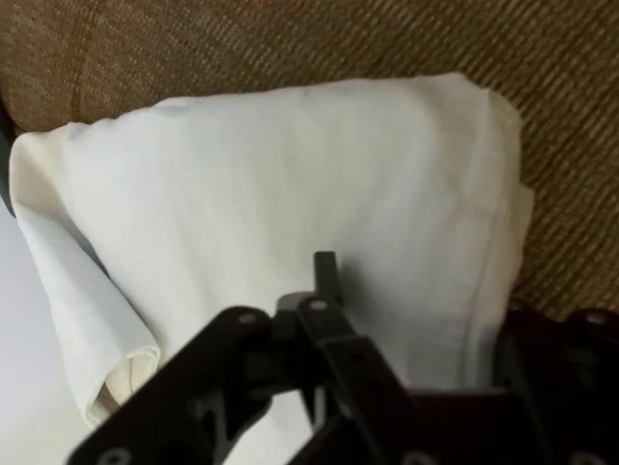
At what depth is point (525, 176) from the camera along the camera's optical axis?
17.9 centimetres

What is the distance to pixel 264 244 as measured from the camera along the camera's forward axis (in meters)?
0.182

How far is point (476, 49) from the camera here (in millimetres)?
186

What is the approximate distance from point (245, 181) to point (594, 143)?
13.1 cm

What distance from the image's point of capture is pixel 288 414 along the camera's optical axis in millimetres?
186

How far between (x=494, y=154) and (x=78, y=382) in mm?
224

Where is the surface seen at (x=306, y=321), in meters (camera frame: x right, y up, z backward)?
(-0.001, -0.022, -0.118)

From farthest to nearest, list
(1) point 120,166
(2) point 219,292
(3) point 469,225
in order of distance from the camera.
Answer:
(1) point 120,166
(2) point 219,292
(3) point 469,225

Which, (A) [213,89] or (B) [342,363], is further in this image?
(A) [213,89]

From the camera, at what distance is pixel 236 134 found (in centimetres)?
18.3

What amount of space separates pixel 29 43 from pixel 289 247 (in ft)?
0.778

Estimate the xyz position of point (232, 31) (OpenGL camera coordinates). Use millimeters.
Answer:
(-35, 91, -214)

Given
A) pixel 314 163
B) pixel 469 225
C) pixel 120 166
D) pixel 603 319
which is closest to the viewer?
pixel 603 319

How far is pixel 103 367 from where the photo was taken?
0.230m

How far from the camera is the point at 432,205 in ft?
0.487

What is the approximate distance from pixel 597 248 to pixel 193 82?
18.0 cm

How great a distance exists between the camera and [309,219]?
172 mm

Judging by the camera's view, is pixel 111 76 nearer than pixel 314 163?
No

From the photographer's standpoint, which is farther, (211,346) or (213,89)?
(213,89)

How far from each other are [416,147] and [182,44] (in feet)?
0.439

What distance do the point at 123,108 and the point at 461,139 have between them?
17.8cm

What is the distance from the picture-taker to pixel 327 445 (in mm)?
82

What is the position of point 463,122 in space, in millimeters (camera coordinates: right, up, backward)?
(49, 35, -152)
